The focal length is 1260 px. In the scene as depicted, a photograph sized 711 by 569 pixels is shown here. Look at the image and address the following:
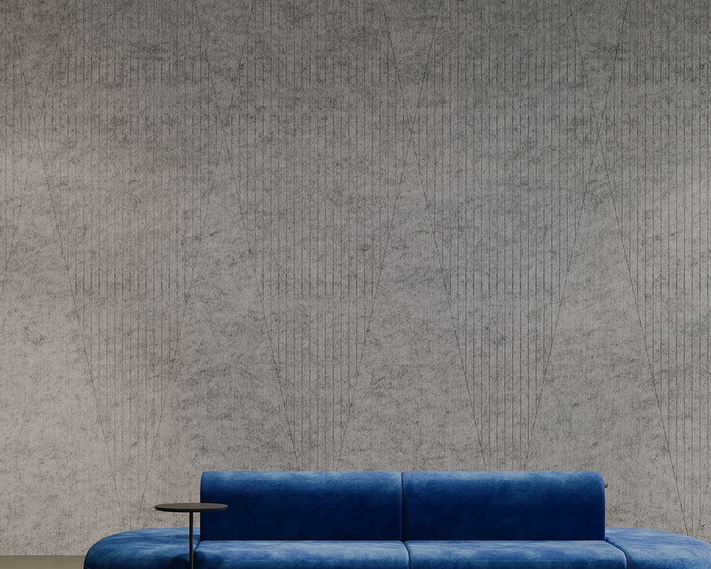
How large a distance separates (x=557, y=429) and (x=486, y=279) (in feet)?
3.22

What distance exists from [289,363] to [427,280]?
3.16ft

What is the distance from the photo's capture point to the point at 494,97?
7637 millimetres

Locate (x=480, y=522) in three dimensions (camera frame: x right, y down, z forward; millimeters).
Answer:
(533, 1018, 5479)

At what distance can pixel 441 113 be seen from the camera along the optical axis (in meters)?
7.61

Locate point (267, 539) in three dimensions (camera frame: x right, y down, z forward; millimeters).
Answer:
(-373, 1078, 5374)

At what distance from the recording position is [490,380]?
7552 millimetres

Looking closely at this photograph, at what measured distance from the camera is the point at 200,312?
24.6 feet

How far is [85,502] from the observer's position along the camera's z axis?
7425mm

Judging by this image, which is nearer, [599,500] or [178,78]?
[599,500]

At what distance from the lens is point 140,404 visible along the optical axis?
745cm

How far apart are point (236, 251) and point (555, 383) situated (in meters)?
2.06

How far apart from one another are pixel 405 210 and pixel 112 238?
1.77 m

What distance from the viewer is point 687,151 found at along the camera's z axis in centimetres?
767

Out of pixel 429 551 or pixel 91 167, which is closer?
pixel 429 551

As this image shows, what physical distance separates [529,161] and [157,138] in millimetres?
2256

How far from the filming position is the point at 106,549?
4977 millimetres

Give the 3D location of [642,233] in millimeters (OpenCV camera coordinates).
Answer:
(1727, -310, 7642)

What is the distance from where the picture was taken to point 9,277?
745cm

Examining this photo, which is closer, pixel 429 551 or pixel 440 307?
pixel 429 551

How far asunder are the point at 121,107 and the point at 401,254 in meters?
1.91
